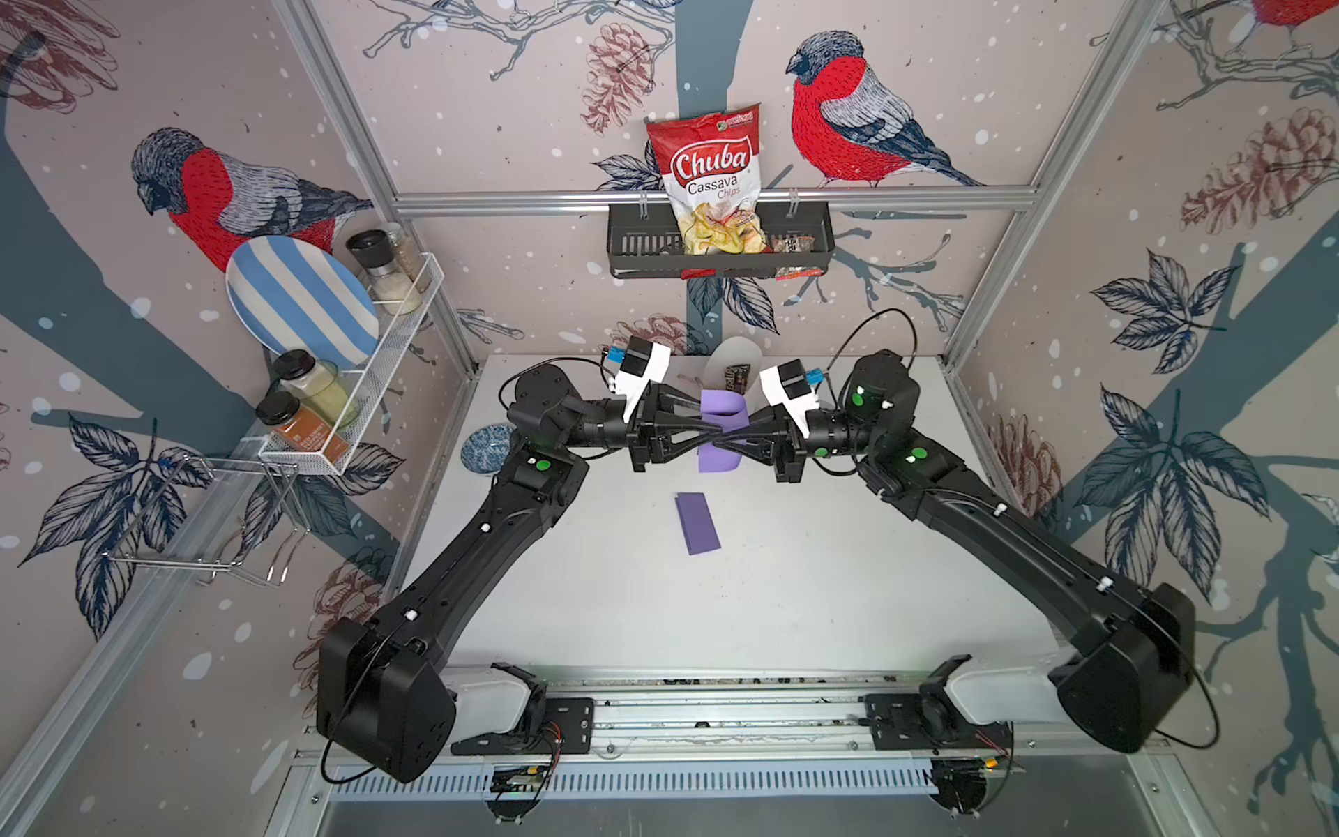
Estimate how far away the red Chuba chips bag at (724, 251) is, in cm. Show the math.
True span ≈ 14.3 cm
Edges: (684, 254), (764, 248)
Span in pixels = √((764 − 684)² + (254 − 248)²) = 80 px
Focal length ≈ 510 px
Distance from the camera = focal length × true span / span in pixels = 510 × 14.3 / 80 = 91.2 cm
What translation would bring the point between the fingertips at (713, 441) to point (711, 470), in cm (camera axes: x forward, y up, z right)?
2.5, -3.9, 0.0
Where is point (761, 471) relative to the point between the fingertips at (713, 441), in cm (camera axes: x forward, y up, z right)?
0.4, -3.7, 6.0
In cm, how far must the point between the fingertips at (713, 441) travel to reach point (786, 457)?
9.0
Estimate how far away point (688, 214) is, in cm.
87.3
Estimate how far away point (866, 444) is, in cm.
59.2
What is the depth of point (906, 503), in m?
0.55
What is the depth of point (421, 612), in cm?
43.1
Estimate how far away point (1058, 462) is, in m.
0.94
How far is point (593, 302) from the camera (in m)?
1.16
